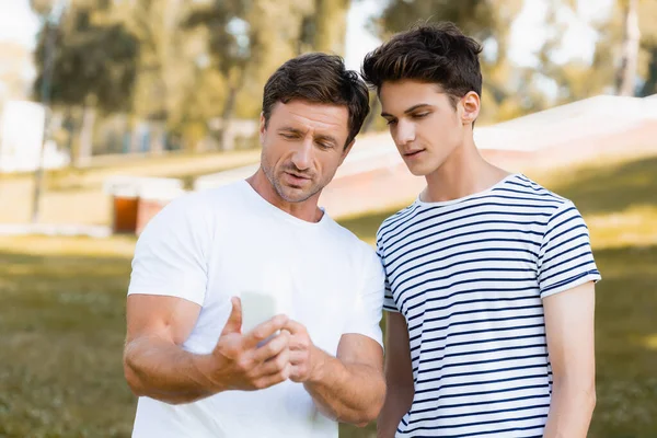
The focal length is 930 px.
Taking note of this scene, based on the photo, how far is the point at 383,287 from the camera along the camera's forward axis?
3088 millimetres

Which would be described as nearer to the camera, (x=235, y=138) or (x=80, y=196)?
(x=80, y=196)

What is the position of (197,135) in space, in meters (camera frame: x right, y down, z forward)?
(-9.37, -6.00, 66.38)

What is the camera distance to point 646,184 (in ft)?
53.9

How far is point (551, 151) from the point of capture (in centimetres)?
1852

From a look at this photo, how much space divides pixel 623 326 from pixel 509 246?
30.5 feet

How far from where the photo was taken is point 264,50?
1725 inches

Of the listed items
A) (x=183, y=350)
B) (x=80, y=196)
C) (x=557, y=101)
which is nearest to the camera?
(x=183, y=350)

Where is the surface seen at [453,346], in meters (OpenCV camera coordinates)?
(0.40, 0.41, 2.95)

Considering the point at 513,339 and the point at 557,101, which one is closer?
the point at 513,339

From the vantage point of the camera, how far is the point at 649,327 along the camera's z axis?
11.5m

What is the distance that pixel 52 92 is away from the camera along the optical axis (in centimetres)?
3791

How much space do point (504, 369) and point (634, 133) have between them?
54.1 feet

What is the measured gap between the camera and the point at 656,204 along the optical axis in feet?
50.3

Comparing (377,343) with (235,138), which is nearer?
(377,343)

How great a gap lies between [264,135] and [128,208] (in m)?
21.5

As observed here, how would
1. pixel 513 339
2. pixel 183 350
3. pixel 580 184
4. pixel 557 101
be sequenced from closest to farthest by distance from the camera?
1. pixel 183 350
2. pixel 513 339
3. pixel 580 184
4. pixel 557 101

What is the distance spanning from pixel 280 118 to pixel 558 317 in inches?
41.2

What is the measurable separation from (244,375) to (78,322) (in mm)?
11374

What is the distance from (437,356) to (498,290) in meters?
0.30

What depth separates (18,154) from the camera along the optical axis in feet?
244

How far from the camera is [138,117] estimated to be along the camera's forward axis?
56000 mm

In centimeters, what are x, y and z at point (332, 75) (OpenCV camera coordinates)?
(1, -46, 295)
